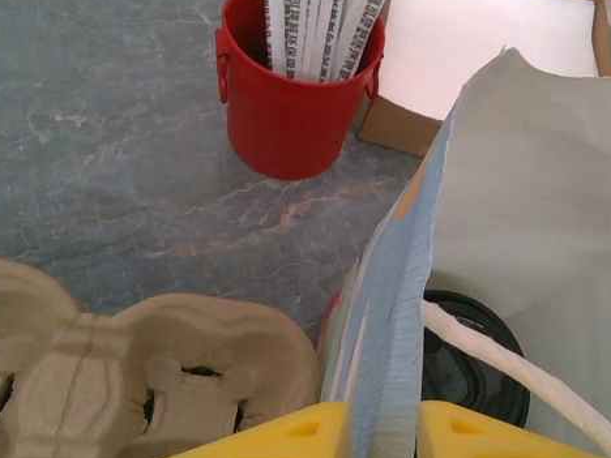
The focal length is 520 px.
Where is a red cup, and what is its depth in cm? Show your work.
Location: (286, 124)
Endpoints: (217, 57), (355, 110)
Size in pixels = √((355 − 217)² + (110 − 57)²) = 148 px
Physical size ≈ 9.1 cm
Depth = focal length × physical size ÷ size in pixels = 520 × 9.1 ÷ 148 = 32.0 cm
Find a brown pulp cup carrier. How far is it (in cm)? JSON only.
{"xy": [80, 398], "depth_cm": 21.5}
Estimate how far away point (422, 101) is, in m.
0.398
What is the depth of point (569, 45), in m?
0.478
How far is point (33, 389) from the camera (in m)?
0.210
